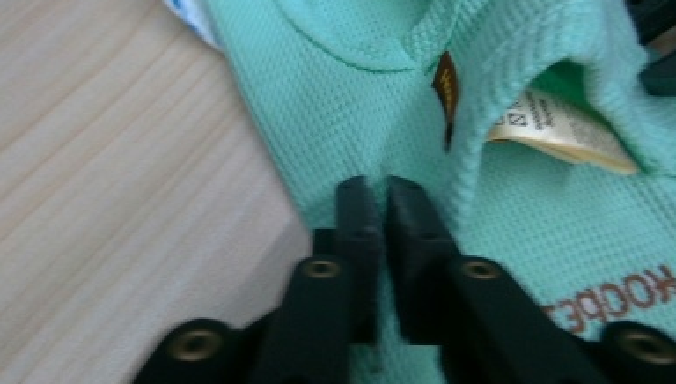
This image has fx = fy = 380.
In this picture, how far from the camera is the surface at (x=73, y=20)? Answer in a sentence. The z-distance from the camera to the surface at (x=73, y=20) is 14.1 cm.
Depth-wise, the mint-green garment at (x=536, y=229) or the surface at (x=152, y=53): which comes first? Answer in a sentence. Weighing the mint-green garment at (x=536, y=229) against the surface at (x=152, y=53) for camera distance, the nearer is the mint-green garment at (x=536, y=229).
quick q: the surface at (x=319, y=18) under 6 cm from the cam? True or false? false
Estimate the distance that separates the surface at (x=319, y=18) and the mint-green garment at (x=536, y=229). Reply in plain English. Straight-line distance, the surface at (x=319, y=18) to the mint-green garment at (x=536, y=229): 8.9 cm.
